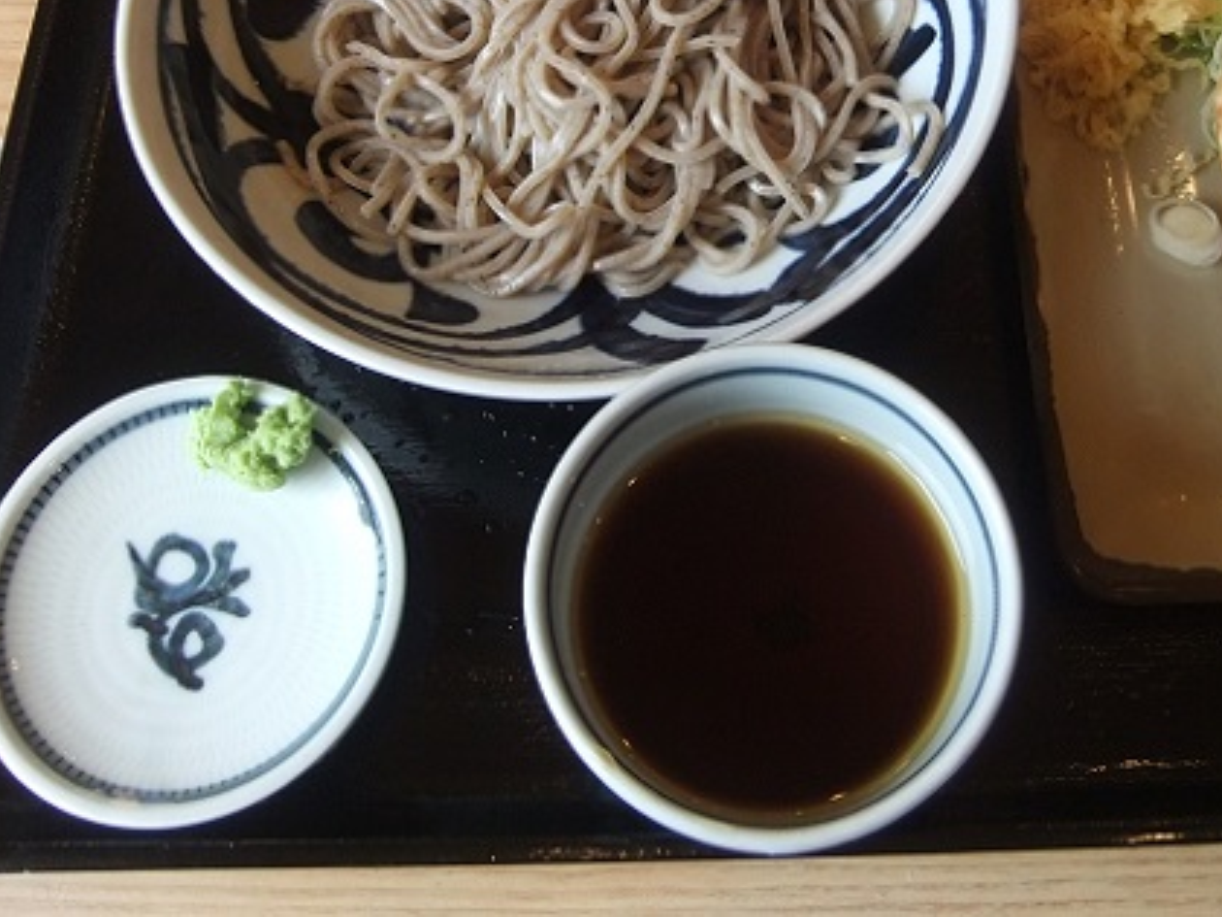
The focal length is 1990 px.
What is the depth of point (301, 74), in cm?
49.6
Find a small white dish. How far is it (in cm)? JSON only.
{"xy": [178, 612], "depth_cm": 42.7}
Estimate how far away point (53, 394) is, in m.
0.465
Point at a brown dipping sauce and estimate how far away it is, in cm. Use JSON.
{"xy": [769, 618], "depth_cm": 42.5}
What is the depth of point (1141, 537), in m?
0.451
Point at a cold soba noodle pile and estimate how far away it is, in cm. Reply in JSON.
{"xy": [600, 50], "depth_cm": 48.6}
